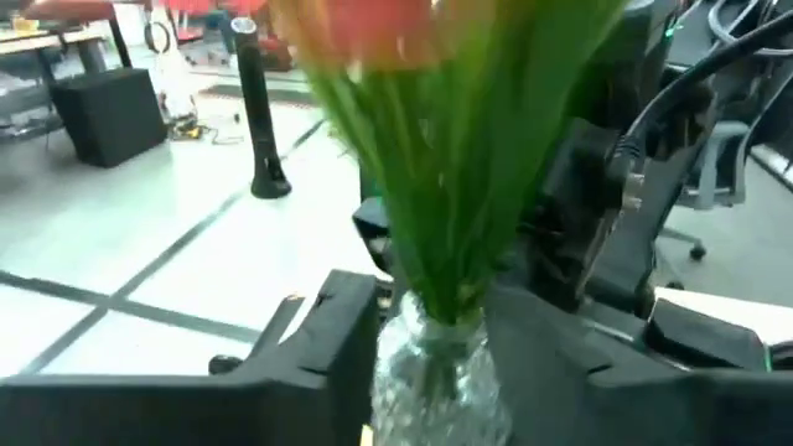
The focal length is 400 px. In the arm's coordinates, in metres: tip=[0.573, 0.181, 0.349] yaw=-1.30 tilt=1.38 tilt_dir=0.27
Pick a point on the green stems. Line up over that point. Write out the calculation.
Green stems: at (459, 186)
Going straight down, the gripper lands at: (432, 391)
Gap right in the image ≈ 0.008 m
Gap up in the image ≈ 0.018 m
Image right, in the arm's axes = (cos(yaw), sin(yaw)) = (cos(-1.30), sin(-1.30)) = (0.267, -0.964)
Image up, in the arm's axes = (-sin(yaw), cos(yaw)) = (0.964, 0.267)
Move = gap right * image right + gap up * image up = 0.008 * (0.267, -0.964) + 0.018 * (0.964, 0.267) = (0.019, -0.003) m
New position = tip + move = (0.573, 0.181) + (0.019, -0.003) = (0.592, 0.178) m
Length of the move = sqrt(0.019^2 + (-0.003)^2) = 0.019 m
Already lined up (within 0.02 m)? 0.019 < 0.02, so yes
